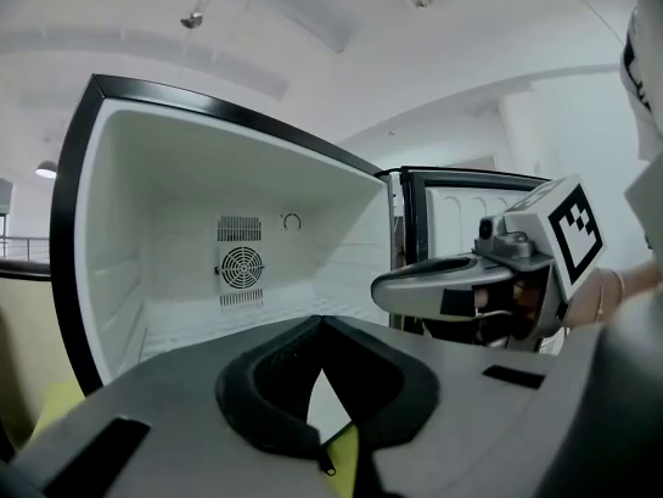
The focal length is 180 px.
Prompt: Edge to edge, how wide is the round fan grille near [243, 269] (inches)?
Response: around 3.4 inches

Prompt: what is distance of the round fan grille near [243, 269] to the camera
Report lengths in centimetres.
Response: around 34.5 centimetres

